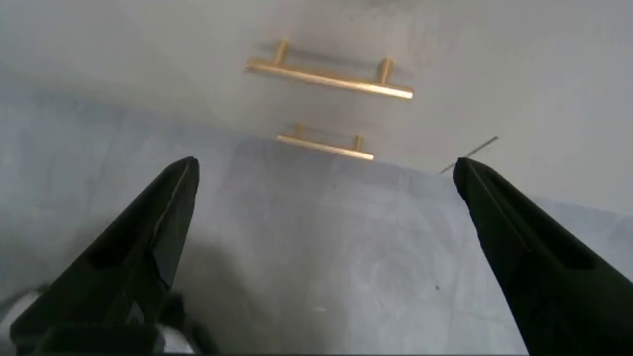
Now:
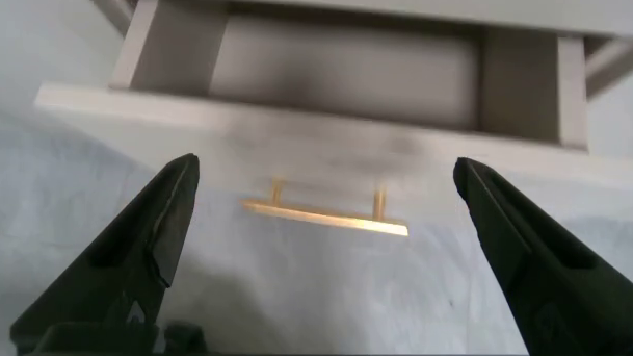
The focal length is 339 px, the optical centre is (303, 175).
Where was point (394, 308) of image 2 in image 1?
[379, 289]
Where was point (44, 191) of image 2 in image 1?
[27, 148]
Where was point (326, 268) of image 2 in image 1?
[313, 244]
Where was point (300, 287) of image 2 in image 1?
[285, 262]
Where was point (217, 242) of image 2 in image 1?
[203, 210]
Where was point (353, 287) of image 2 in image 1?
[339, 265]
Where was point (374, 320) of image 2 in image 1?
[358, 299]
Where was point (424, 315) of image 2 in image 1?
[409, 298]
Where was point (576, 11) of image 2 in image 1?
out of view
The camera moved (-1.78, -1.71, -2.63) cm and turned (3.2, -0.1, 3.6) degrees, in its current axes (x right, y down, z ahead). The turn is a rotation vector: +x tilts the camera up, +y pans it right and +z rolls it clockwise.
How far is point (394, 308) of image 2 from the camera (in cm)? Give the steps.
Match in image 1: (379, 289)
Lens distortion: small
Corrected for the turn = (379, 289) rotated by (-3.2, 0.1, -3.6) degrees = (389, 305)
Disparity in x = 389 - 394 = -5 px, too small to triangulate
Depth: about 65.2 cm
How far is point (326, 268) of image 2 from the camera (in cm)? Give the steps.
Match in image 1: (313, 244)
Lens distortion: small
Corrected for the turn = (313, 244) rotated by (-3.2, 0.1, -3.6) degrees = (319, 263)
Disparity in x = 319 - 326 = -7 px, too small to triangulate
Depth: about 68.0 cm
